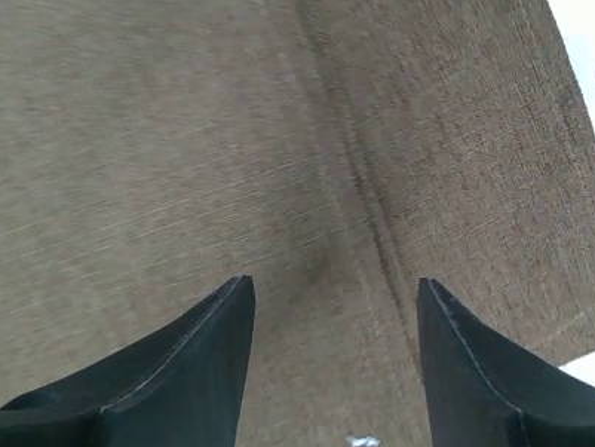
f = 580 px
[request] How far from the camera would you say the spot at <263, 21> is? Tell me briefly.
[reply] Depth: 172 mm.
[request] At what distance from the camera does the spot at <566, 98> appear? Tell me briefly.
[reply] Roughly 172 mm from the viewpoint.
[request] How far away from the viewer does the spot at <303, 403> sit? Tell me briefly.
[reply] 214 mm or so.
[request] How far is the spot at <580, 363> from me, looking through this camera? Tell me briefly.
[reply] 205 mm, roughly.
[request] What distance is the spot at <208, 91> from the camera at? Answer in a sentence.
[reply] It's about 179 mm away.
